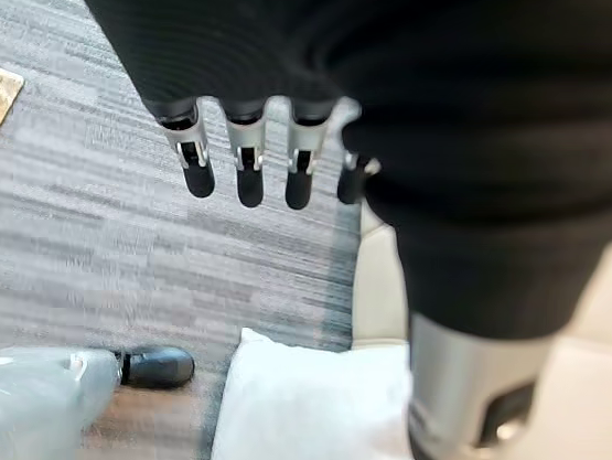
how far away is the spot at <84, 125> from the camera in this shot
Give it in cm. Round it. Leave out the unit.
63
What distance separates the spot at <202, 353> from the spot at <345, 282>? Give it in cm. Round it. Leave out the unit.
30
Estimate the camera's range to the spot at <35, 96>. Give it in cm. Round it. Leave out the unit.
63
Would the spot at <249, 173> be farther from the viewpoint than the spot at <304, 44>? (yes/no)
yes
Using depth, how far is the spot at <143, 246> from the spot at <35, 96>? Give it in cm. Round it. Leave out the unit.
33
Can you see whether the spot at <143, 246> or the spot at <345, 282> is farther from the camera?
spot at <345, 282>
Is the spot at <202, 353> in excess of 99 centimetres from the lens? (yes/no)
no
